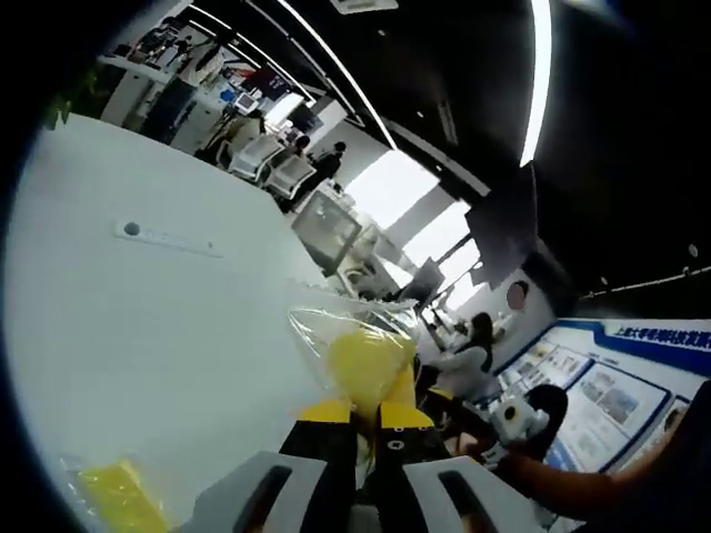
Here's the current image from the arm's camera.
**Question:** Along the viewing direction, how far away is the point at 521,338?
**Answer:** 268.9 cm or so.

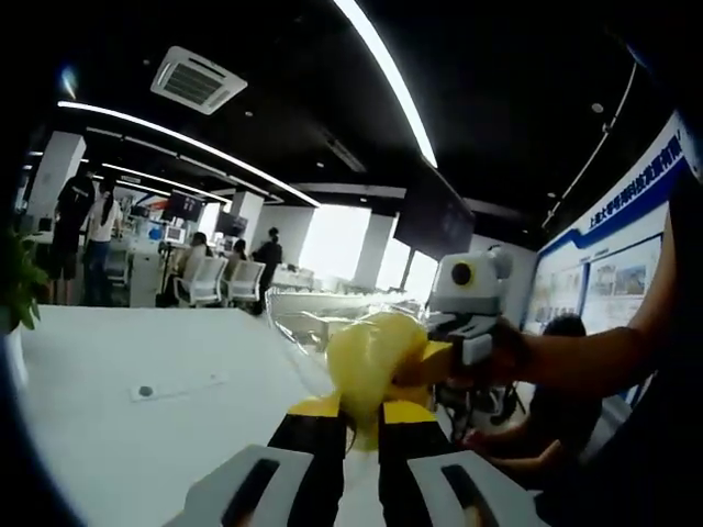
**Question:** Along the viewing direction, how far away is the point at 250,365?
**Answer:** 60.8 cm or so.

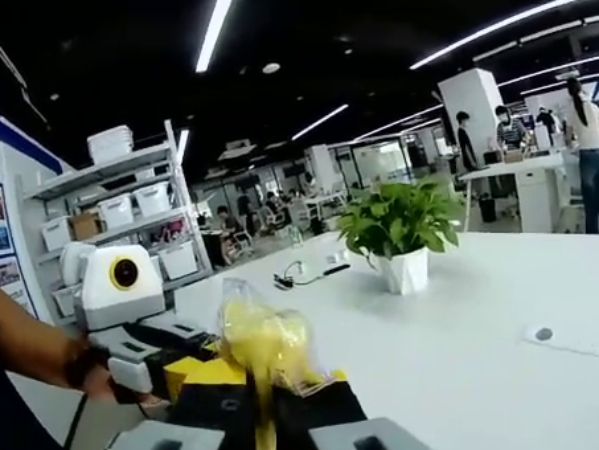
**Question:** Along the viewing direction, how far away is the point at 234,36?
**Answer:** 234.9 cm or so.

